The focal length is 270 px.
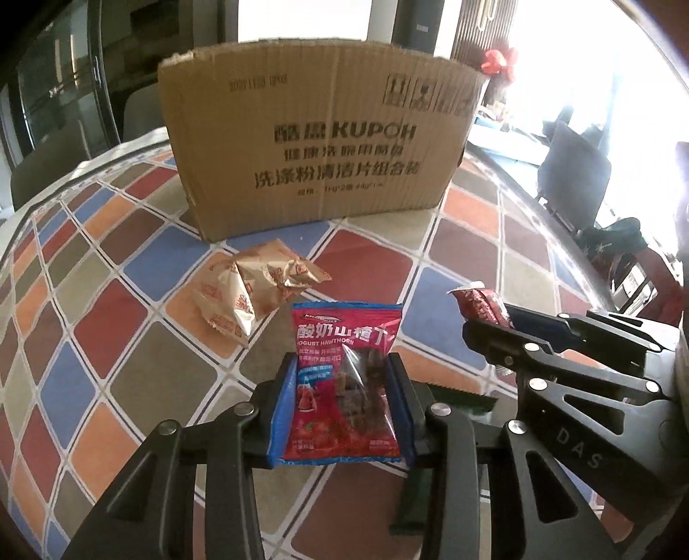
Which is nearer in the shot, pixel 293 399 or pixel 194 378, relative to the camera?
pixel 293 399

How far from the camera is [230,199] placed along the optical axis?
6.67 inches

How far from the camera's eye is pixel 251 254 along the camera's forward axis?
14.6cm

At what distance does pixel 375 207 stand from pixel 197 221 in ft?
0.497

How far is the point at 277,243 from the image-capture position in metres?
0.167

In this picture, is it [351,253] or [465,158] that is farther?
[465,158]

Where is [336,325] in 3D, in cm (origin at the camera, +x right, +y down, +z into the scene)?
(-0.2, 1.5, 12.4)

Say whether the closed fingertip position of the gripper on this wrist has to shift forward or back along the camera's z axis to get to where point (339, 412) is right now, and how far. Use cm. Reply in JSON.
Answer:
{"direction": "back", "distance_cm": 2.5}

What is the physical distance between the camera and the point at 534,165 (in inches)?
91.33

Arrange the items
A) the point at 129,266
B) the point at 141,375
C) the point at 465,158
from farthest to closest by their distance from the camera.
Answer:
the point at 465,158 > the point at 129,266 > the point at 141,375

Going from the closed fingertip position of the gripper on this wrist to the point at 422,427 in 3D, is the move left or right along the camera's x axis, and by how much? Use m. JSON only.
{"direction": "right", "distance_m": 0.026}

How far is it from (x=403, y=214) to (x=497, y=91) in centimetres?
270.2

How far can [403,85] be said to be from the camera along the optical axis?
130 mm

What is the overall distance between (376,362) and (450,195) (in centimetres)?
24.2

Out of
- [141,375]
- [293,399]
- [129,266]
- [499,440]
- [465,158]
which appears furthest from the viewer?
[465,158]

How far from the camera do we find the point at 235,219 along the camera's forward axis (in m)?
0.187

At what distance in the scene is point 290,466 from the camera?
0.385ft

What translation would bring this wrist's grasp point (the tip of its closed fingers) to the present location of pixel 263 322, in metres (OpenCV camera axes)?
(-0.050, -0.016, 0.034)

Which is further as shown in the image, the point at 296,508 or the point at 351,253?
the point at 351,253

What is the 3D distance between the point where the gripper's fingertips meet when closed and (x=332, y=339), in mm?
17

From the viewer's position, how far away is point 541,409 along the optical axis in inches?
2.46

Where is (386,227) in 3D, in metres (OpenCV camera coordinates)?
(0.040, -0.058, 0.227)

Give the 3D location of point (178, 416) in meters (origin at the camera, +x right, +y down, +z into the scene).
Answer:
(-0.097, 0.073, 0.123)

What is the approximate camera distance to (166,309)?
0.531 ft

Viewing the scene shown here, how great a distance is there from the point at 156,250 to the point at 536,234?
41.3 cm

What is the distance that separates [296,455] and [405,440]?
51 mm

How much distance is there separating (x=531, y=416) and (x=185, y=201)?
0.315 meters
